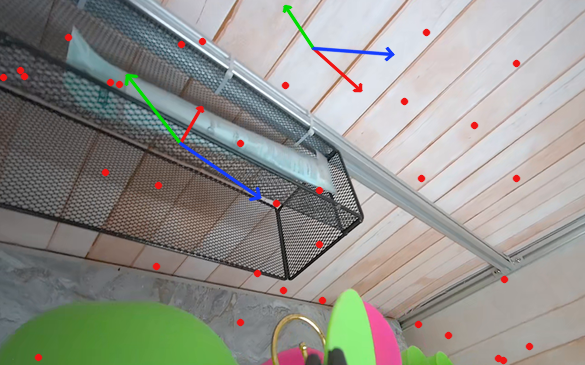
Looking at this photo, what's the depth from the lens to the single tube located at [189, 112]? About 25.6 centimetres
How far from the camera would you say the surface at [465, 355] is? About 82.9 centimetres
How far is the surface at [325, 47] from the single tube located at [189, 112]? About 18.2 centimetres
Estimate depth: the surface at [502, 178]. About 57.8 centimetres
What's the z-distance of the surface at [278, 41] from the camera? About 34.3 centimetres
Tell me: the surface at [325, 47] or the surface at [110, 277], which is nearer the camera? The surface at [325, 47]
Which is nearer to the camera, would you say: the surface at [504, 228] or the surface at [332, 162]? The surface at [332, 162]
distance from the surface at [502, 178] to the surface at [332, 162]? About 42.2 centimetres
